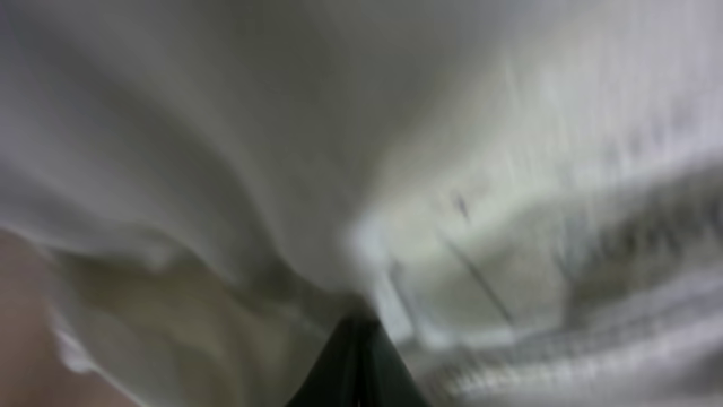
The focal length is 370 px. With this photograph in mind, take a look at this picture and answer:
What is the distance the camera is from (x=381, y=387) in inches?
2.35

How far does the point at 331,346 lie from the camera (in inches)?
2.96

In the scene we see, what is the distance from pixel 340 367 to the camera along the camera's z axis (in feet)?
0.218

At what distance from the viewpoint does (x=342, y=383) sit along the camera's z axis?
61 millimetres

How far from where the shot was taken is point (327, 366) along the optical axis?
67mm

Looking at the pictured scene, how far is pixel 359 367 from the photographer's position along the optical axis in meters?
0.072
